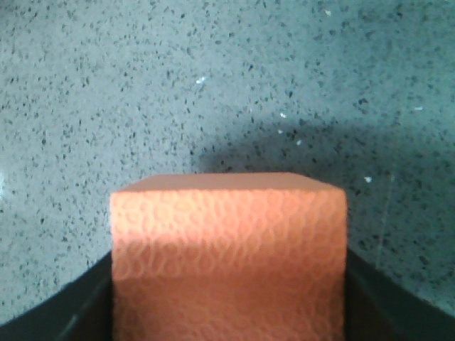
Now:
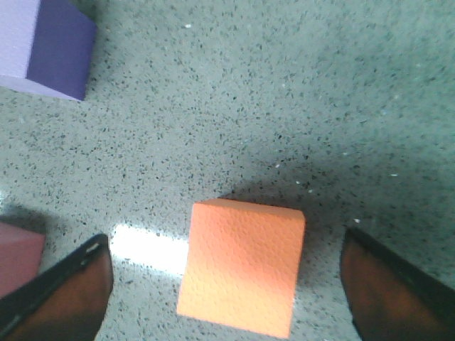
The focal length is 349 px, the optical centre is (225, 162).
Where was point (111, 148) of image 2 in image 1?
[24, 104]
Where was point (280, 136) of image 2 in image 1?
[251, 67]
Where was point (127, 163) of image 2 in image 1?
[46, 124]
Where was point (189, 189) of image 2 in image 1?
[132, 153]
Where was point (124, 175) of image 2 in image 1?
[43, 141]
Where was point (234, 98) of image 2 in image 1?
[183, 17]
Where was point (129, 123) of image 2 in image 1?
[44, 68]
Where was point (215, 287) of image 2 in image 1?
hidden
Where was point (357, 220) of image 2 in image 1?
[368, 179]
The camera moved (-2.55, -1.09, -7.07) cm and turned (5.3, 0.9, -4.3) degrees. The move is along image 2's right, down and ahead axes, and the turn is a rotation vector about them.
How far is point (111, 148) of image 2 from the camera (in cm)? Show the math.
Same point in image 1: (24, 104)
Lens distortion: small
Without the rotation = (24, 104) rotated by (-5.3, -0.9, 4.3) degrees = (23, 121)
Disparity in x = 23 − 111 = -88 px
Pixels from centre = 23 − 225 = -202 px
Depth = (focal length × move right − pixels from centre × move ahead) ÷ disparity = (349 × (-2.55) − (-202) × (-7.07)) ÷ (-88) = (-889.95 − 1428.14) ÷ (-88) = -2318.09 ÷ (-88) = 26.3 cm
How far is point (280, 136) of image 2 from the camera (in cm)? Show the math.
Same point in image 1: (251, 67)
Lens distortion: small
Without the rotation = (251, 67) rotated by (-5.3, -0.9, 4.3) degrees = (251, 103)
Disparity in y = 103 − 136 = -33 px
Pixels from centre = 103 − 162 = -59 px
Depth = (focal length × move down − pixels from centre × move ahead) ÷ disparity = (349 × (-1.09) − (-59) × (-7.07)) ÷ (-33) = (-380.41 − 417.13) ÷ (-33) = -797.54 ÷ (-33) = 24.2 cm
